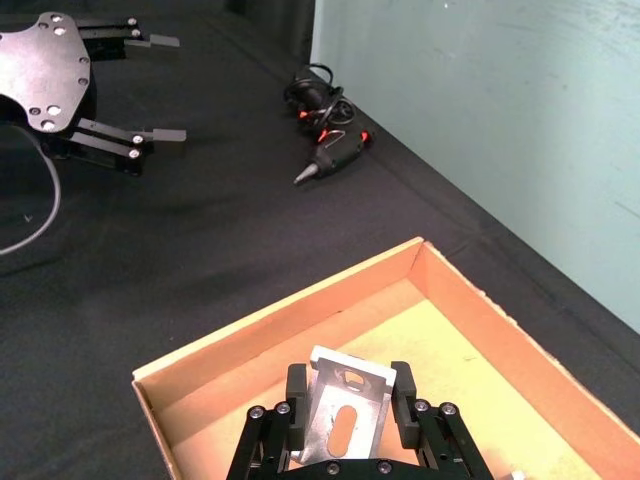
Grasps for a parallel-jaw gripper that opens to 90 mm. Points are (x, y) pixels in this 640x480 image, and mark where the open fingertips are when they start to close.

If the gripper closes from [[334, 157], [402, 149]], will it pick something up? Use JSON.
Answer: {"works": false, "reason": "finger_hits_object"}

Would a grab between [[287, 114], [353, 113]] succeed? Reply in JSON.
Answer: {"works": true}

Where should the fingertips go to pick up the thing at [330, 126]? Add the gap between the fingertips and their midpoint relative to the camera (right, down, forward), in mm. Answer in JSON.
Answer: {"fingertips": [[297, 124], [365, 117]], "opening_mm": 80, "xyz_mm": [14, -125, 411]}

